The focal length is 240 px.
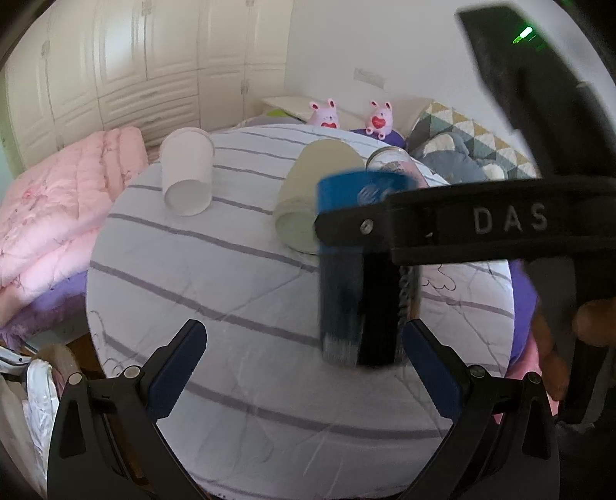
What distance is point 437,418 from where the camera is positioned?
124 millimetres

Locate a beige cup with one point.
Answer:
[312, 200]

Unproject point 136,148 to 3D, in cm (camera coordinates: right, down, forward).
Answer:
(-79.5, -50.1, 84.0)

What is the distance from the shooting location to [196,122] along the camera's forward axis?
1.577 metres

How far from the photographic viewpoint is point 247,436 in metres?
0.112

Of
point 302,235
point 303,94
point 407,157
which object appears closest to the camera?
point 302,235

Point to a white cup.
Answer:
(187, 171)

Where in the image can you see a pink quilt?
(54, 207)

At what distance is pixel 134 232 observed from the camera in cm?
20.9

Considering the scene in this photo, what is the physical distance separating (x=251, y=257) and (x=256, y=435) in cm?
14.6

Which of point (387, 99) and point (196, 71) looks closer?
point (387, 99)

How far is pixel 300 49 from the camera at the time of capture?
1.407 metres

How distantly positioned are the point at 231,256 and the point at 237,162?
0.174 meters

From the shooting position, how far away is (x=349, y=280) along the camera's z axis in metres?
0.117

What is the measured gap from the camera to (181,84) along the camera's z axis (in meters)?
1.273

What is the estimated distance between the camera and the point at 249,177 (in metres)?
0.291

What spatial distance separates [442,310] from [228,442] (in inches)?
8.09

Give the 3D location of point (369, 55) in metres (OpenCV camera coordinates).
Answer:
(0.409, -1.211, 1.033)

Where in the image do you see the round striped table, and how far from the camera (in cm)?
(199,277), 18.6 cm

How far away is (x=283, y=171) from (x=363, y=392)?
0.277 metres

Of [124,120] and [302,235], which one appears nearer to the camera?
[302,235]
